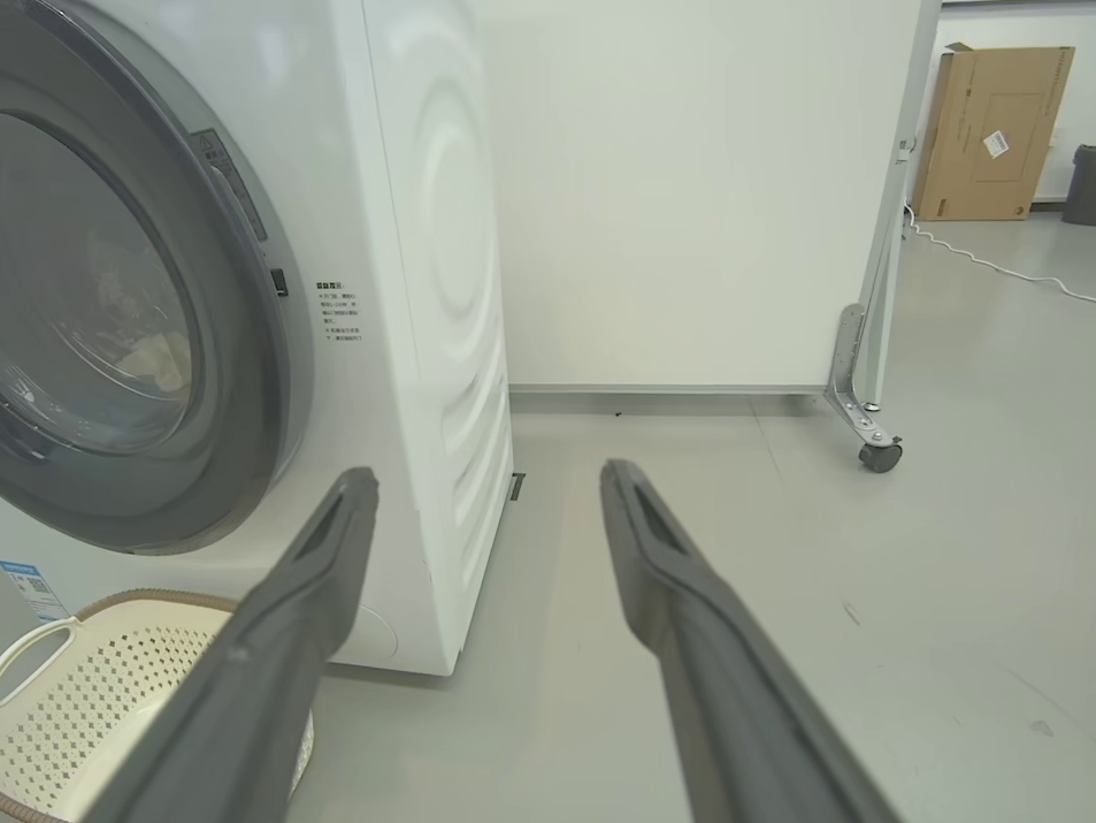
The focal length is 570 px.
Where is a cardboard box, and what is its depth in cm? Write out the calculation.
Pixel: (1002, 84)
Endpoints: (972, 219), (1009, 48)
Size in the image = sqrt((1009 - 972)**2 + (219 - 48)**2) = 175 px
Real size ~ 62.9 cm
Distance = focal length * real size / size in the image = 570 * 62.9 / 175 = 204.9 cm
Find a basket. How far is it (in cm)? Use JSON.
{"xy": [40, 744], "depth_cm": 55.1}
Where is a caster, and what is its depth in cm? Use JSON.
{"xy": [879, 458], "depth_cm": 91.5}
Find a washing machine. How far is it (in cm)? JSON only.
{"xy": [143, 188], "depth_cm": 39.0}
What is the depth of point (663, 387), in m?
1.107
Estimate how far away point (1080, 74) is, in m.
2.240
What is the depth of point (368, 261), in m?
0.407
